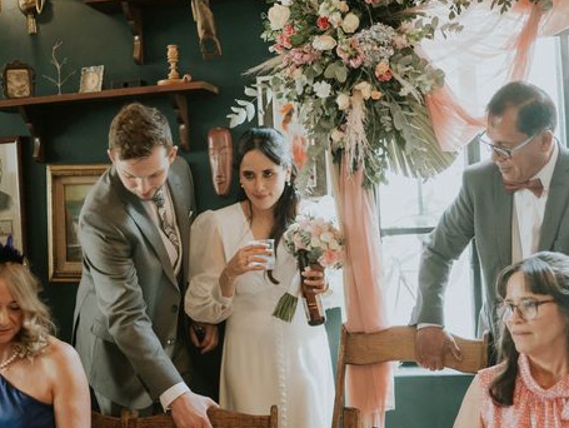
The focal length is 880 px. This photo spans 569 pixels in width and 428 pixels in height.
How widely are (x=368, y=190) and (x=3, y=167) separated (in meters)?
1.68

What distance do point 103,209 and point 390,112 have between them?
3.57 ft

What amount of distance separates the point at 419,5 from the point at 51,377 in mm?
1725

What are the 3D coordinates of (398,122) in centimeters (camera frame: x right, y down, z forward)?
(39, -31, 301)

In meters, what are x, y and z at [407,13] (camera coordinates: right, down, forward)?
(0.41, -0.68, 3.01)

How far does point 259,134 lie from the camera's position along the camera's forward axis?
331 centimetres

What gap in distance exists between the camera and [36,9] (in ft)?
12.3

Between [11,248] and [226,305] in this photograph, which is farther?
[226,305]

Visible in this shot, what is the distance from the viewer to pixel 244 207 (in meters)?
3.42

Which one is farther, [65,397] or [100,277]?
[100,277]

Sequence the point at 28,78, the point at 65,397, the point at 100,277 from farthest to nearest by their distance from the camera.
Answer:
1. the point at 28,78
2. the point at 100,277
3. the point at 65,397

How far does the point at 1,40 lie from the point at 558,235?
8.27 feet

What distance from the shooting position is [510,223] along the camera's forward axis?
312 centimetres

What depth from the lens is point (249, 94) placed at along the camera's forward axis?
10.8 feet

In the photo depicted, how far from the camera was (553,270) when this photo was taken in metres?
2.35

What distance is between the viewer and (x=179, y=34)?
3.69 metres

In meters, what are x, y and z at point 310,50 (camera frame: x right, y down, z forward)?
(0.09, -0.56, 3.02)

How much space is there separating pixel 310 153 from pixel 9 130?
1543mm

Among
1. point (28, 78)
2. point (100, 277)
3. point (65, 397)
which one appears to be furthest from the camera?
point (28, 78)

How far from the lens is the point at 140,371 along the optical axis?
3.11m

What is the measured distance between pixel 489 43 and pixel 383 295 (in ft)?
3.24

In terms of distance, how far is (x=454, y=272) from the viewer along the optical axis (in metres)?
3.76
